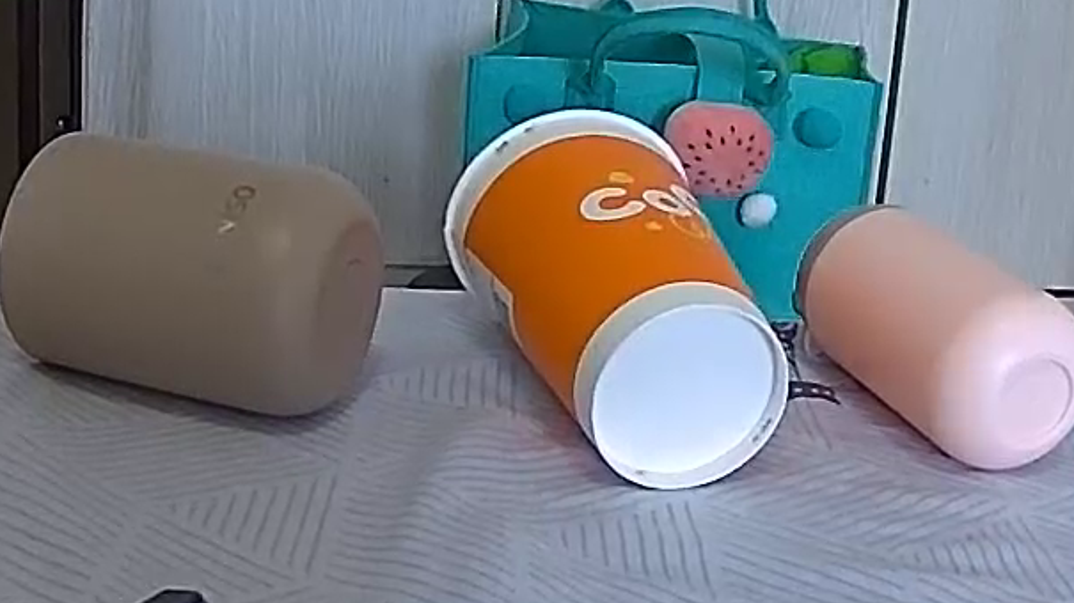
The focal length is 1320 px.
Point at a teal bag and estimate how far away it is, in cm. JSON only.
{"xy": [771, 126], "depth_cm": 91.1}
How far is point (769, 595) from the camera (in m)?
0.318
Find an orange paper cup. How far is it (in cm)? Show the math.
Pixel: (574, 229)
Edges: (526, 358), (718, 243)
Size in the image = √((718 − 526)² + (358 − 243)²) = 224 px
Actual size ≈ 6.6 cm
Depth = focal length × actual size / size in the image = 1320 × 6.6 / 224 = 38.9 cm
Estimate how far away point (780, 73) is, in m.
0.897
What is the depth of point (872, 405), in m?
0.442
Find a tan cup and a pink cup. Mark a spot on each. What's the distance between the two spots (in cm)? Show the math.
Tan cup: at (219, 277), depth ≈ 35.0 cm
Pink cup: at (979, 357), depth ≈ 38.4 cm
Offset in the image plane ≈ 21.8 cm
Depth offset = 38.4 − 35.0 = 3.4 cm
Total distance = √(offset in the image plane² + depth offset²) = √(21.8² + 3.4²) = 22.1 cm
